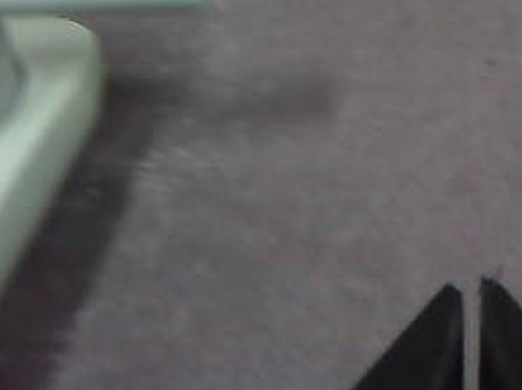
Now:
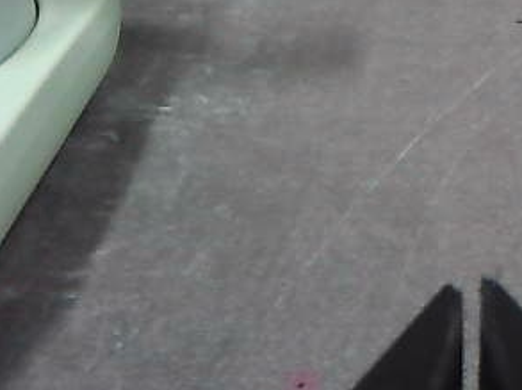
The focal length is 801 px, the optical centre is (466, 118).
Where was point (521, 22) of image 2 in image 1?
[490, 63]
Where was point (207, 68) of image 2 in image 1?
[187, 121]
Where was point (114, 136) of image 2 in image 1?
[97, 194]
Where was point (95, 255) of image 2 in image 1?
[80, 317]
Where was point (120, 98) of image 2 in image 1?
[102, 155]
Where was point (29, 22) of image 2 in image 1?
[13, 90]
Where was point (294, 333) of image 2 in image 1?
[271, 388]
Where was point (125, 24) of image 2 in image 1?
[107, 78]
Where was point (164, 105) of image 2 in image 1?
[146, 161]
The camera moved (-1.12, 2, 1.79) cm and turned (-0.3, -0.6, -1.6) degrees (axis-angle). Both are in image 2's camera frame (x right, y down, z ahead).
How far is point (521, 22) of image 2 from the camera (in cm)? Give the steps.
Same point in image 1: (490, 63)
Lens distortion: small
With the camera's turn undone = (490, 63) rotated by (0.3, 0.6, 1.6) degrees = (500, 60)
Parallax in y = 60 - 22 = 38 px
Pixels from centre = 60 - 118 = -58 px
Depth = (focal length * move down - pixels from centre * move ahead) / parallax = (801 * 2 - (-58) * 1.79) / 38 = (1602 - (-103.82)) / 38 = 1705.82 / 38 = 44.9 cm
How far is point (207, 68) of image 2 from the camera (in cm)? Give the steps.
Same point in image 1: (187, 121)
Lens distortion: small
With the camera's turn undone = (187, 121) rotated by (0.3, 0.6, 1.6) degrees = (196, 109)
Parallax in y = 109 - 68 = 41 px
Pixels from centre = 109 - 118 = -9 px
Depth = (focal length * move down - pixels from centre * move ahead) / parallax = (801 * 2 - (-9) * 1.79) / 41 = (1602 - (-16.11)) / 41 = 1618.11 / 41 = 39.5 cm
